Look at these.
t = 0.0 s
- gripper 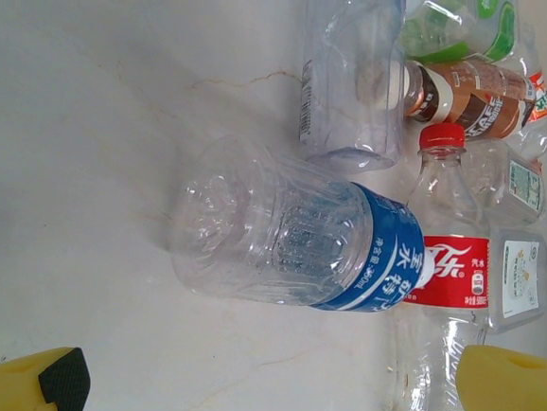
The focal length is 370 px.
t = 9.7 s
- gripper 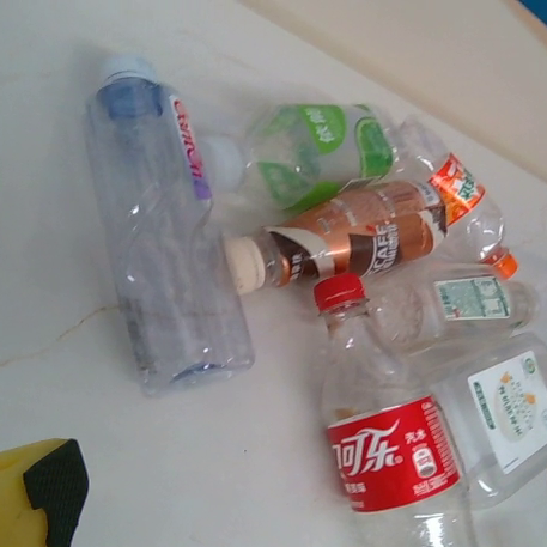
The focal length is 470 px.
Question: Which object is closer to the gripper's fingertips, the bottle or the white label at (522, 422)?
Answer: bottle

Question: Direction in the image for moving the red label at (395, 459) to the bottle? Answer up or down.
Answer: up

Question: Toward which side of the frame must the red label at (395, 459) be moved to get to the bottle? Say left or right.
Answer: left

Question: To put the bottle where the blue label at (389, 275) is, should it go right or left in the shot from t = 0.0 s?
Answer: left

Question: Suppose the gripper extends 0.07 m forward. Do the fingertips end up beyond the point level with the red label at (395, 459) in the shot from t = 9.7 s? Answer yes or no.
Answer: No.

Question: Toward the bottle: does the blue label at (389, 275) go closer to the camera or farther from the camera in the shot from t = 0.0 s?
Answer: farther

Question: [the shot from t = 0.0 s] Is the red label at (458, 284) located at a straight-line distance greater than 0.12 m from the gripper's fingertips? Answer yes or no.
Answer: Yes.

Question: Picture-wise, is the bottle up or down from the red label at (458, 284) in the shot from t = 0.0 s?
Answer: up

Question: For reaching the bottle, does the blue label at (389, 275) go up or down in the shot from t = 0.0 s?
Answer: up

